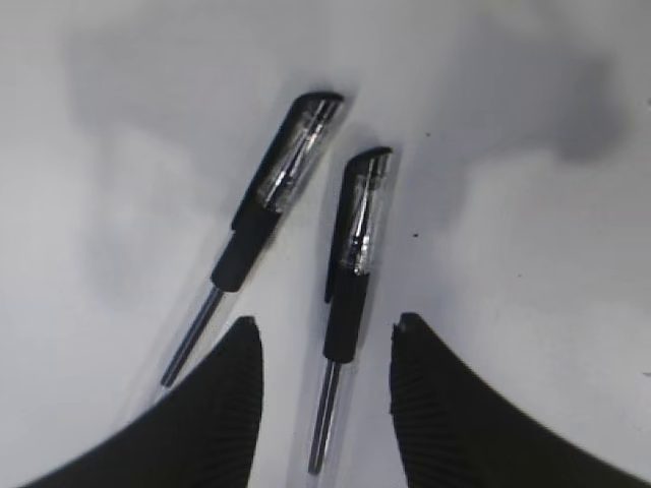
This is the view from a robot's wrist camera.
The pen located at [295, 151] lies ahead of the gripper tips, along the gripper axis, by 40 millimetres.
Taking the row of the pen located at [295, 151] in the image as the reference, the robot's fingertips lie below it.
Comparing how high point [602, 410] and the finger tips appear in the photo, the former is lower.
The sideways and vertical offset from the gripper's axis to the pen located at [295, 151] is 7 millimetres to the left and 33 millimetres up.
